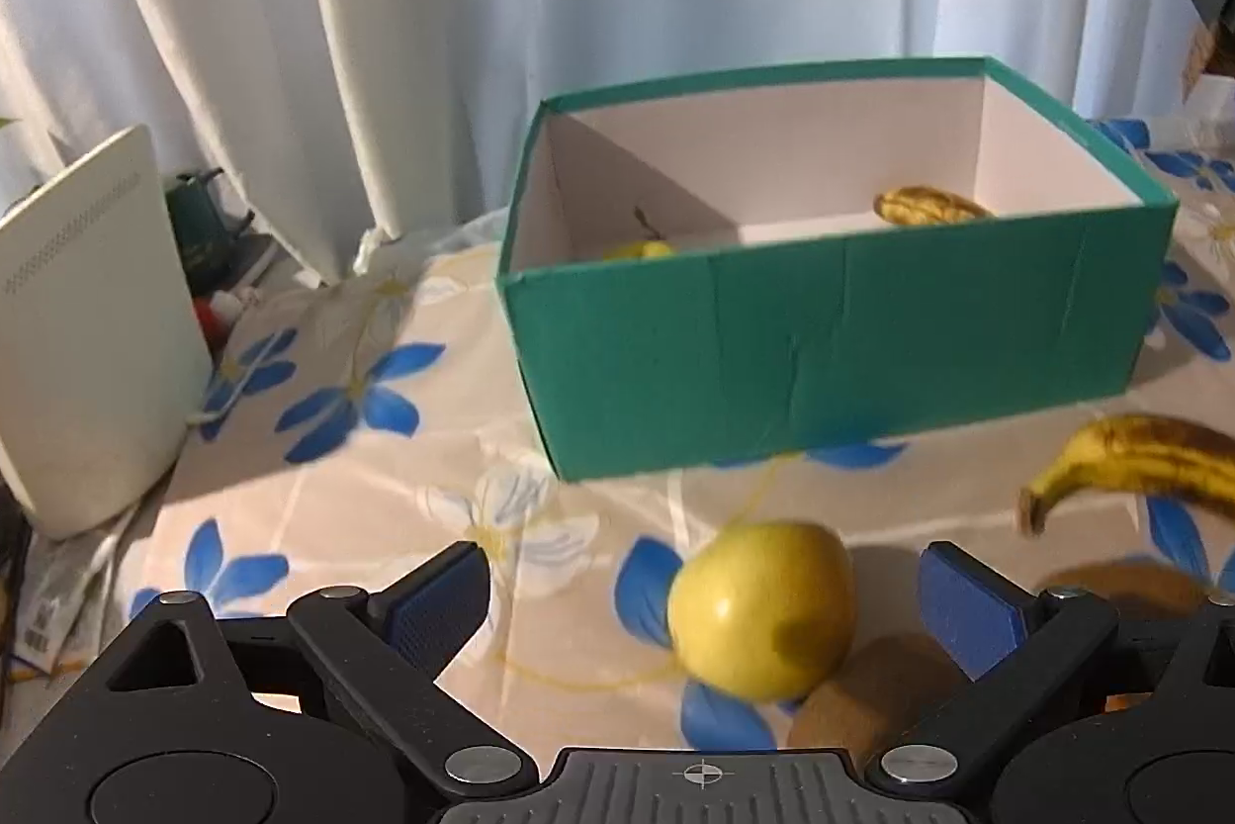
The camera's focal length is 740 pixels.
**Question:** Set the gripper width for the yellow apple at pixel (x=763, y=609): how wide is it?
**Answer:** My estimate is 2.4 inches.

